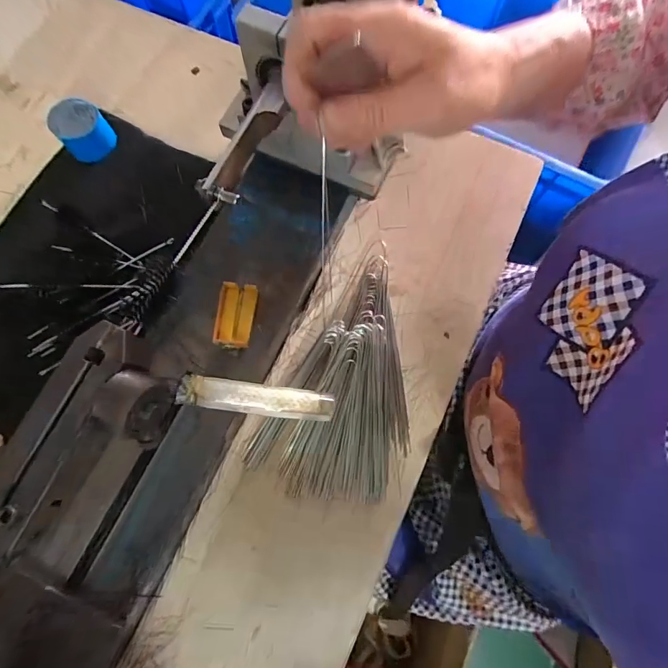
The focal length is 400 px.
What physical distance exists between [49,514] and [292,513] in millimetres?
192

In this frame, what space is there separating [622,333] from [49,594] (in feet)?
1.273

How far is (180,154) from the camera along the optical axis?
1.382ft

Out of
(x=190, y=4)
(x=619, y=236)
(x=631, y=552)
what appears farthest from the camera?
(x=190, y=4)

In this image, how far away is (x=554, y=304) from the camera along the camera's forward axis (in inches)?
8.78

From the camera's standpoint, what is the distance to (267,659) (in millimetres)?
312

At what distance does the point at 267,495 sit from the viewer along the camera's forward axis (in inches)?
13.72

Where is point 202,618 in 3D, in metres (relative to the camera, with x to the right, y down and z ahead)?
(-0.106, 0.229, 0.323)

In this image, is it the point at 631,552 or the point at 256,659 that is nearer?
the point at 631,552

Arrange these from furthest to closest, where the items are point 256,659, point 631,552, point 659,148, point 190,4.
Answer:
point 190,4 > point 256,659 > point 659,148 > point 631,552

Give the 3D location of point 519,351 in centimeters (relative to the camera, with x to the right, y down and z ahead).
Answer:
(11.6, 1.1, 25.0)

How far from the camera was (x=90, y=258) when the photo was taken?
378 mm

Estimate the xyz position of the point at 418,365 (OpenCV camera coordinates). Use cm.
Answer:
(7.9, 2.9, 37.6)

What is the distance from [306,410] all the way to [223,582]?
0.194 m

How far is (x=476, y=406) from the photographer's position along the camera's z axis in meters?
0.304

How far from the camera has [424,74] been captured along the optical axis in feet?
0.607

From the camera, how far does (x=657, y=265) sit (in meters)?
0.177

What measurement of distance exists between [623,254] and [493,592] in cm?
31.9

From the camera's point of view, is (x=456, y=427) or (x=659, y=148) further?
(x=456, y=427)

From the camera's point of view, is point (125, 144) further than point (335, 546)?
Yes

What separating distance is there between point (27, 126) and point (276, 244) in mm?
339

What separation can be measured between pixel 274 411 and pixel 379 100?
17.5cm

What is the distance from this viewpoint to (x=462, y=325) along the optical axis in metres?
0.384
